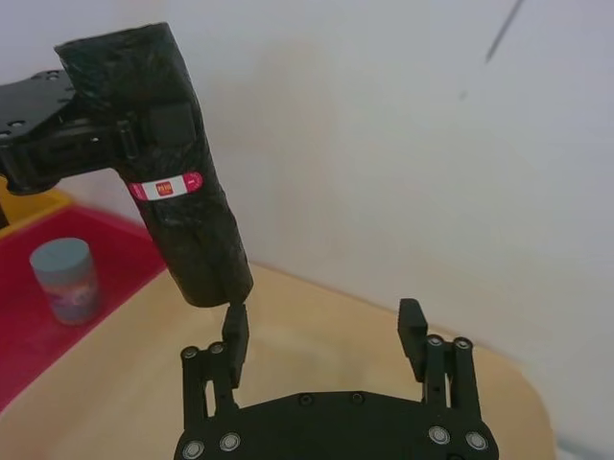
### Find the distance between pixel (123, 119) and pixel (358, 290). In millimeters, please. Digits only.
267

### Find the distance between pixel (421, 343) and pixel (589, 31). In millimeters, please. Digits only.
182

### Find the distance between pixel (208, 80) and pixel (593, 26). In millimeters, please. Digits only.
265

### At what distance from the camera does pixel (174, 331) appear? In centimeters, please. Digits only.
38.8

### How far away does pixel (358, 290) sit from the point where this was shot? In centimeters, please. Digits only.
36.8

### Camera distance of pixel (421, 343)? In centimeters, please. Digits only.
14.9

